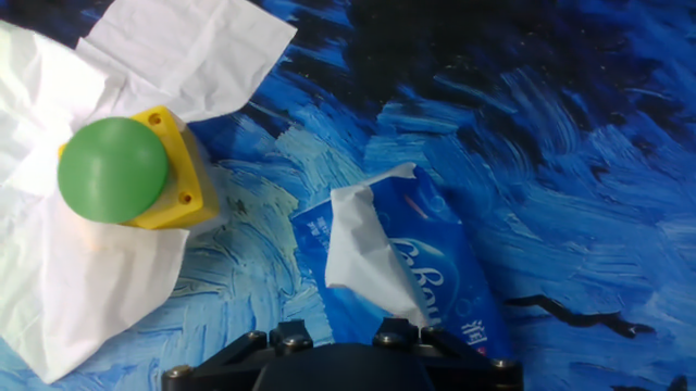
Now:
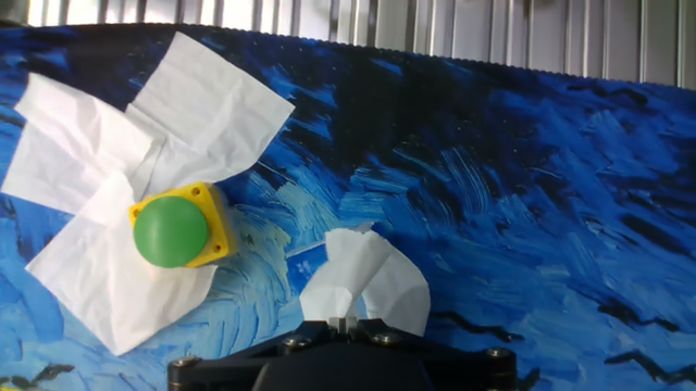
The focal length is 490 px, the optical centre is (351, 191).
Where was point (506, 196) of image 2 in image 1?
[599, 127]
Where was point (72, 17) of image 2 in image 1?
out of view
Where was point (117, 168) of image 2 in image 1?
[61, 120]
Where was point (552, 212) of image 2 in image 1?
[668, 146]
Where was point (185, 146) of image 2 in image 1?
[151, 87]
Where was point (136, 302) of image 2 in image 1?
[71, 294]
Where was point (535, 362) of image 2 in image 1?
[676, 366]
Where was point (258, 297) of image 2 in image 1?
[254, 287]
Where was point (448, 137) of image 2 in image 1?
[508, 55]
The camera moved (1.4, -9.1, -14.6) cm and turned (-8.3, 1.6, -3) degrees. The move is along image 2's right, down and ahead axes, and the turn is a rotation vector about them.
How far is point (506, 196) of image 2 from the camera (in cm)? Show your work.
Same point in image 1: (599, 127)
Lens distortion: small
With the camera's turn undone = (599, 127) rotated by (8.3, -1.6, 3) degrees = (594, 67)
Shift in y = 67 − 196 = -129 px
Pixels from centre = 67 − 191 = -124 px
Depth = (focal length × move down − pixels from centre × move ahead) / shift = (490 × (-9.1) − (-124) × (-14.6)) / (-129) = (-4459 − 1810.4) / (-129) = -6269.4 / (-129) = 48.6 cm
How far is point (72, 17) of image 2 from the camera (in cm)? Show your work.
Same point in image 1: out of view, so can't triangulate
Depth by eye ≈ 50.0 cm
